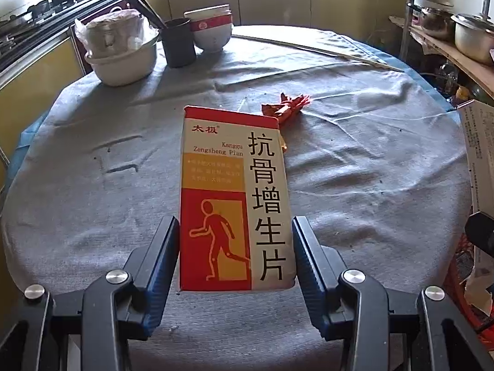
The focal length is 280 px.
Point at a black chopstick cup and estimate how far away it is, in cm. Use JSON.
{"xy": [177, 37], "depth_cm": 60.1}
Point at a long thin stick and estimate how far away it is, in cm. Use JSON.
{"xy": [272, 41], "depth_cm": 71.3}
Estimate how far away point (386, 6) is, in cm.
135.7
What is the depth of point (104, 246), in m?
0.288
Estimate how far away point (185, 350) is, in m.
0.198
